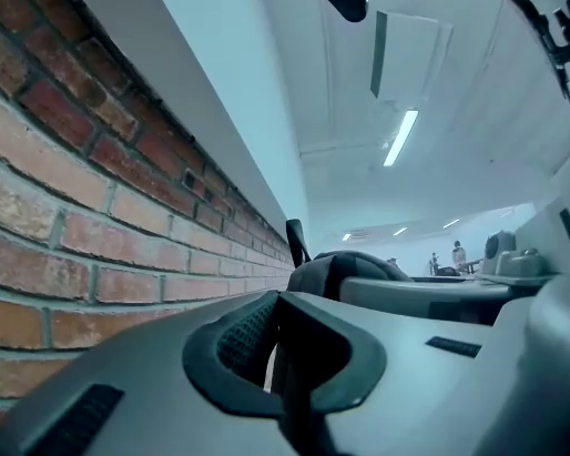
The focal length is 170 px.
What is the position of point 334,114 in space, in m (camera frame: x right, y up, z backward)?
(0.663, 1.459, -1.870)

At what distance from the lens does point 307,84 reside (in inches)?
57.85

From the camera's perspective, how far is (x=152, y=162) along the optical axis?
0.759 ft

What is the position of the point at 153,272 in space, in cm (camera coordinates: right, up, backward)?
(-21.7, -7.9, -23.4)

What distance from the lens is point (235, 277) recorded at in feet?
1.709

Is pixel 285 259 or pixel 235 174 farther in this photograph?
pixel 285 259

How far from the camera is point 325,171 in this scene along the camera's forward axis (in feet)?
8.903

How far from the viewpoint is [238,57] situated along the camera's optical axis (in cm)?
27.8

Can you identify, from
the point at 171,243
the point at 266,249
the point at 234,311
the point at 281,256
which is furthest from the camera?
the point at 281,256

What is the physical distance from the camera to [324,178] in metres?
2.918

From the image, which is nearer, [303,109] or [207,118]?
[207,118]

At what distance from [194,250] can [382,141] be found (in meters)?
2.538

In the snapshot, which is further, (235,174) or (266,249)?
(266,249)

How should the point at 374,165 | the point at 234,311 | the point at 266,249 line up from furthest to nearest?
the point at 374,165, the point at 266,249, the point at 234,311

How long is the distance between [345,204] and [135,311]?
141.87 inches

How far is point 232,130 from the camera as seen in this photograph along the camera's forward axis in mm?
270

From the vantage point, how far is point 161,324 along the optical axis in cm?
6.3

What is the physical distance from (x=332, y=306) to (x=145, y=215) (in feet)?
0.958

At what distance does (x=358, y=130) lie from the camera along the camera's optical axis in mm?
2105

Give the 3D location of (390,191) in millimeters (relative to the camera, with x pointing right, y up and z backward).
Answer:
(2265, 741, -3222)

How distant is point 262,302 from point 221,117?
29.0cm

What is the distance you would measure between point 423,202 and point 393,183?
0.831 m

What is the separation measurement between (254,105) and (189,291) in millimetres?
491
